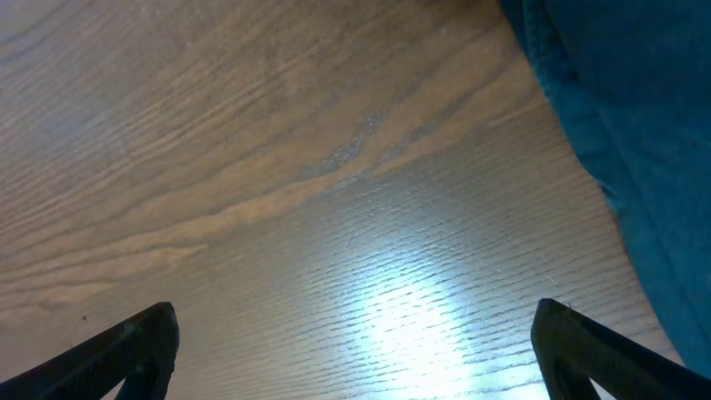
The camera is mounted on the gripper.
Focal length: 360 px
What planar move lines the claw up with the blue garment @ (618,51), no forward motion? Answer in a sentence.
The horizontal and vertical correction to target the blue garment is 12.7 centimetres right and 6.4 centimetres up.
Tell me whether the jaws would still fall short of the blue garment once pushed 6.2 centimetres along their axis. True or false?
True
